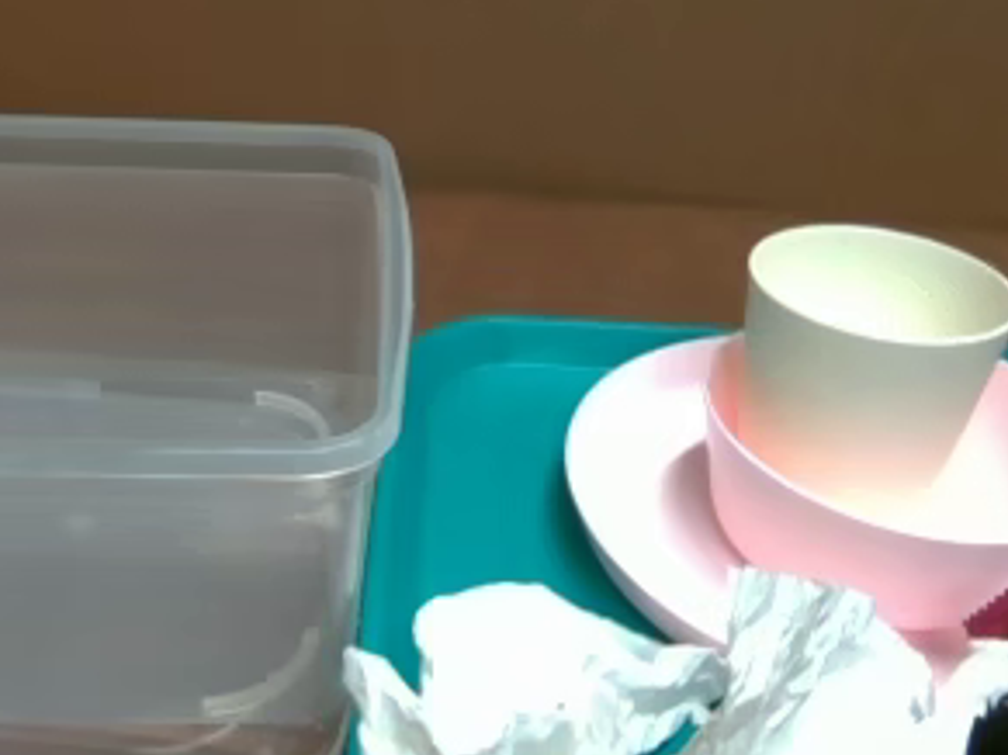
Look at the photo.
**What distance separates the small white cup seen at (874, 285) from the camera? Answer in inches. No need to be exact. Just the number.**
14

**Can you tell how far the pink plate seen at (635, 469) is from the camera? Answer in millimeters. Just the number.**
388

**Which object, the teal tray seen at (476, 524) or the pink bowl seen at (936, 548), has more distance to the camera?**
teal tray

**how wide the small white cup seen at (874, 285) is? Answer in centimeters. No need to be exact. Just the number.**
7

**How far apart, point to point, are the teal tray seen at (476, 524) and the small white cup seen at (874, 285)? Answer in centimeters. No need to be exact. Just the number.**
15

